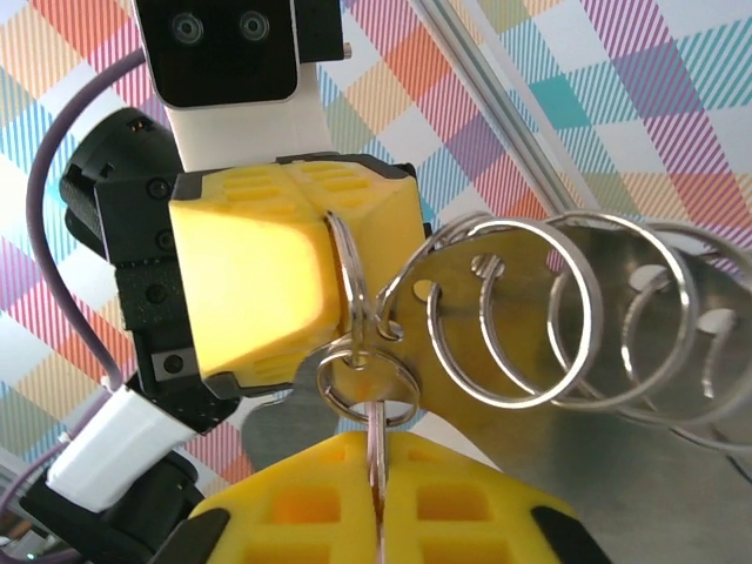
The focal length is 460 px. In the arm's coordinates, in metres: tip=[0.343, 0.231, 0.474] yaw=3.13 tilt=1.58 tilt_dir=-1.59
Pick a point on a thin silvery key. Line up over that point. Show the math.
Thin silvery key: at (375, 429)
Going straight down, the gripper lands at: (377, 457)
Gap right in the picture ~ 0.008 m
Gap up in the picture ~ -0.007 m (measured parallel to the ground, though from here the point appears above the landing spot)
Picture right, in the arm's axes = (cos(yaw), sin(yaw)) = (cos(3.13), sin(3.13)) = (-1.000, 0.012)
Picture up, in the arm's axes = (-sin(yaw), cos(yaw)) = (-0.012, -1.000)
Move = gap right * picture right + gap up * picture up = 0.008 * (-1.000, 0.012) + (-0.007) * (-0.012, -1.000) = (-0.008, 0.007) m
New position = tip + move = (0.343, 0.231) + (-0.008, 0.007) = (0.335, 0.238) m
Distance to move = sqrt((-0.008)**2 + 0.007**2) = 0.011 m
Already lined up (within 0.02 m)? 0.011 < 0.02, so yes
